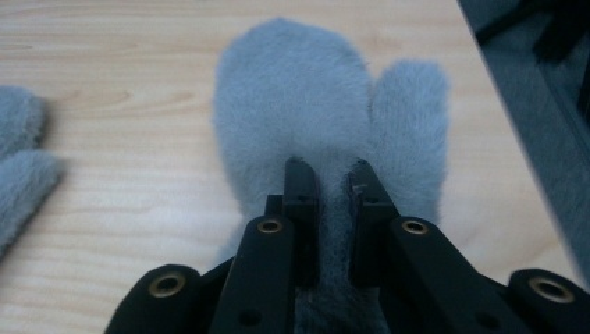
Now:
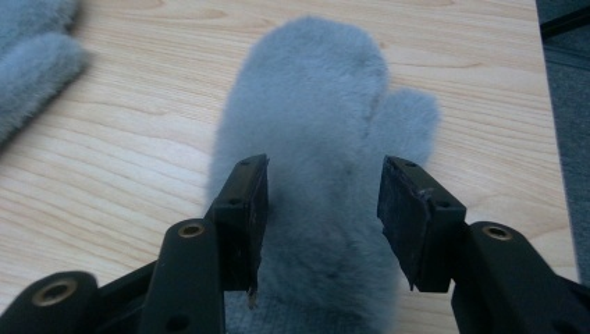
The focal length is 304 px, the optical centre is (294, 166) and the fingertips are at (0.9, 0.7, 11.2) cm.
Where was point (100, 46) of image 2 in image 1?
[74, 151]
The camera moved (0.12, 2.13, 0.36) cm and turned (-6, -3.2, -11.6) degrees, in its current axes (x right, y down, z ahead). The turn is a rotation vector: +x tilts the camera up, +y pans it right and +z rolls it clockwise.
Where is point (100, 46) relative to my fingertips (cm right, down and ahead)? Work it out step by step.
Match in image 1: (74, 151)
Lens distortion: small
With the camera's turn undone = (74, 151) rotated by (6, 3.2, 11.6) degrees = (106, 79)
Shift in y = 79 - 46 = 33 px
Pixels from centre = 79 - 166 = -87 px
Depth = (focal length * move down - pixels from centre * move ahead) / shift = (304 * 2.13 - (-87) * 0.36) / 33 = (647.52 - (-31.32)) / 33 = 678.84 / 33 = 20.6 cm
Right of the camera: about -13.3 cm
Down from the camera: about -8.2 cm
From the fingertips = (right, down, depth) - fingertips = (-13.3, -8.2, 20.6) - (0.9, 0.7, 11.2) = (-14.2, -8.9, 9.4) cm
If I closed now, would that point be between the fingertips? no
